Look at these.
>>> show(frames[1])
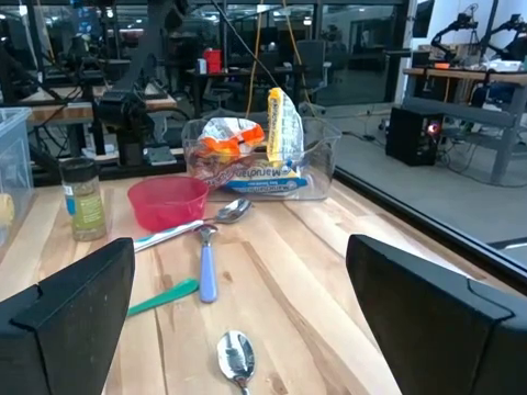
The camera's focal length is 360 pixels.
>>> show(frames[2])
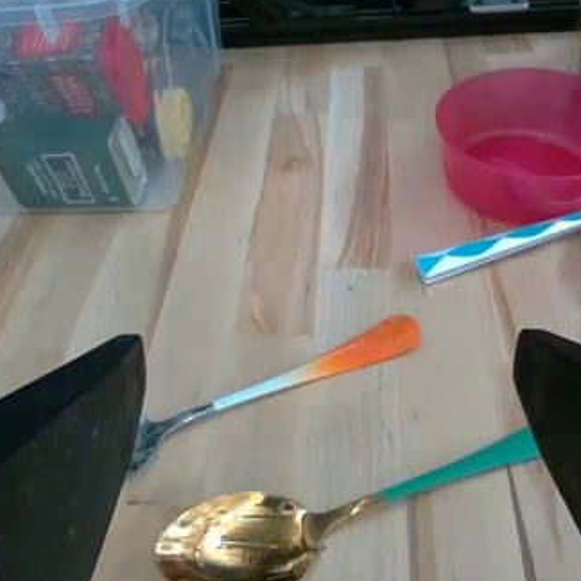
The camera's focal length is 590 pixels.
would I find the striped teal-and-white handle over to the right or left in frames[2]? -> Right.
